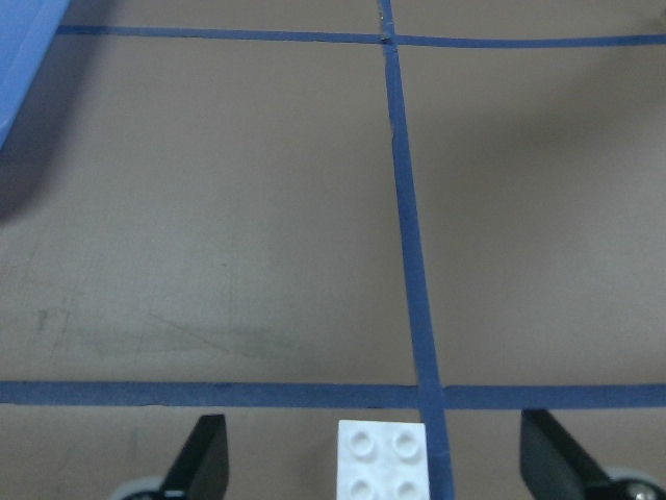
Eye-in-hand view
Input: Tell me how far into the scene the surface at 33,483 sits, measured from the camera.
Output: 18 centimetres or so.
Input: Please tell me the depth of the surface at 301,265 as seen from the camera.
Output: 24 centimetres.
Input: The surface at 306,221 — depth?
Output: Estimated at 25 centimetres.
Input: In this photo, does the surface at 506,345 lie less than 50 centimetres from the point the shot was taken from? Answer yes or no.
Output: Yes
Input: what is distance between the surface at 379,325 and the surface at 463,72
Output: Roughly 19 centimetres in a straight line.
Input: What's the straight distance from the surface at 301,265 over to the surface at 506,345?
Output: Close to 10 centimetres.
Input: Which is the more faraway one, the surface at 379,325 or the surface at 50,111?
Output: The surface at 50,111 is further.
